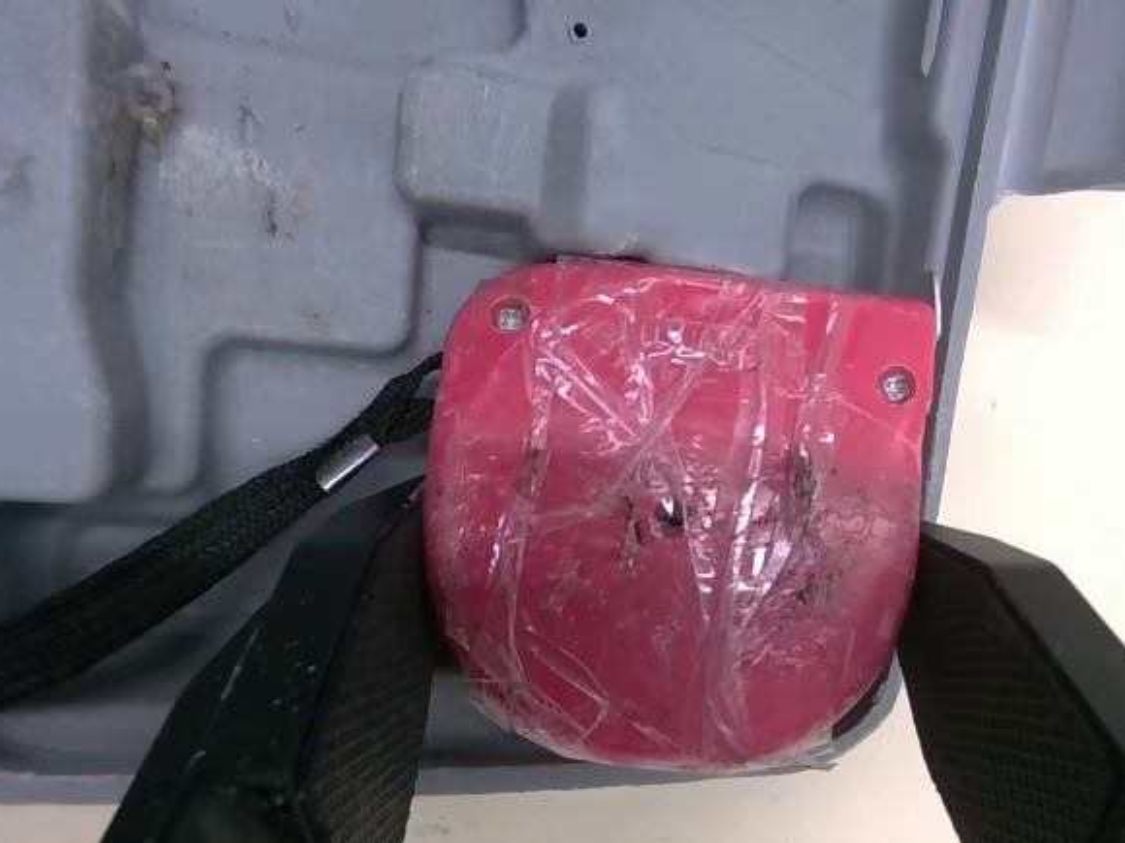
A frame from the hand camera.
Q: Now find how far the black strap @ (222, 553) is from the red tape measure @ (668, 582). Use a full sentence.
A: The segment joining the red tape measure @ (668, 582) and the black strap @ (222, 553) has a length of 5.2 cm.
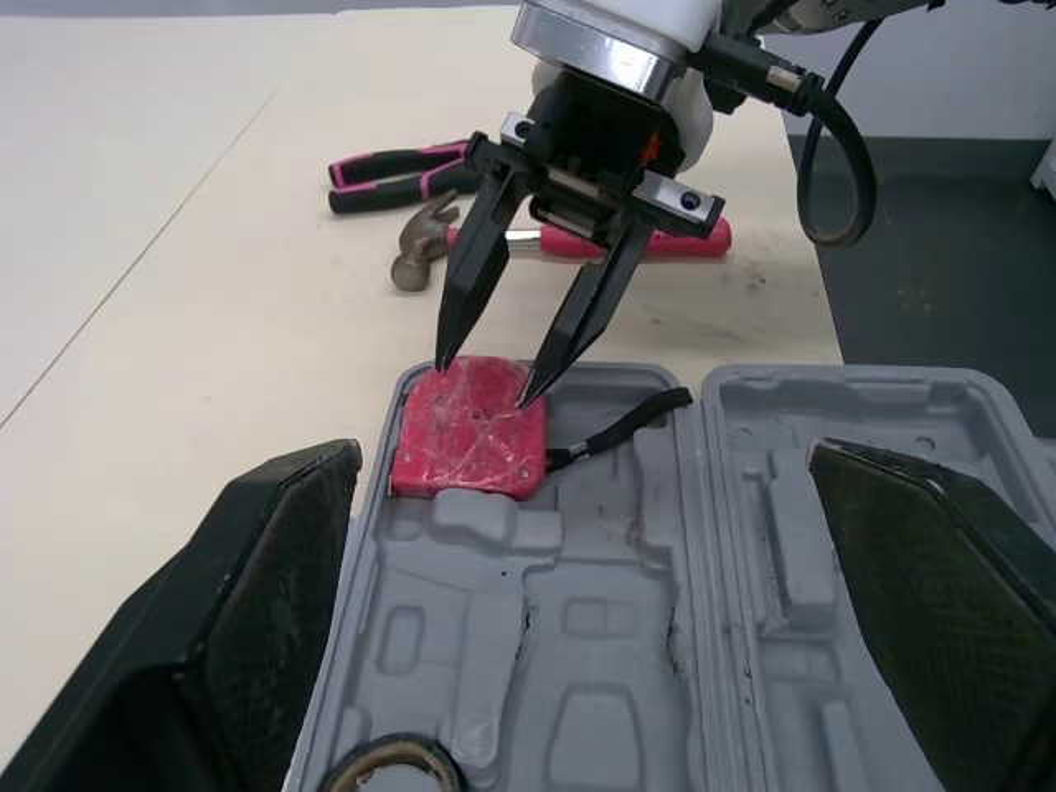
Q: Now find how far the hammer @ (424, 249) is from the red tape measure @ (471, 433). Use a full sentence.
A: The segment joining the red tape measure @ (471, 433) and the hammer @ (424, 249) has a length of 13.8 cm.
